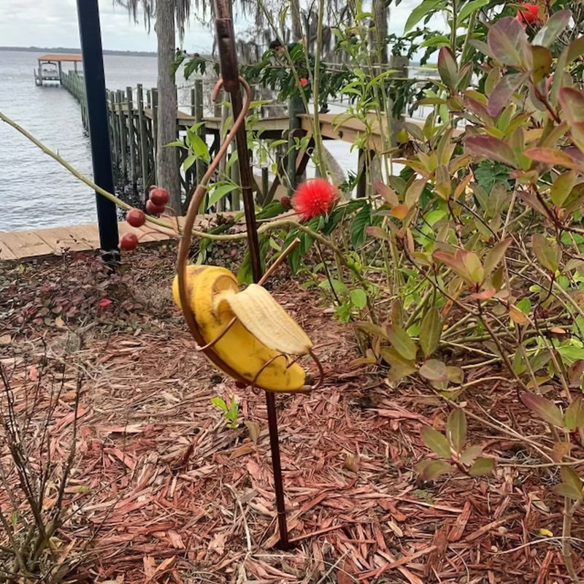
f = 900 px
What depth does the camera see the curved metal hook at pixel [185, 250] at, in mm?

818

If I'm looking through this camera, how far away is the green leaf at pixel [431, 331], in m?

0.998

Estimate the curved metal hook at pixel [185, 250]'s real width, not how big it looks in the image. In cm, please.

11.5

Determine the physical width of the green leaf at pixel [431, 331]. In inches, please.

0.9

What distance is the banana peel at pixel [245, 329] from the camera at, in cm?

86.2

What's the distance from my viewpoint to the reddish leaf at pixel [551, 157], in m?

0.764

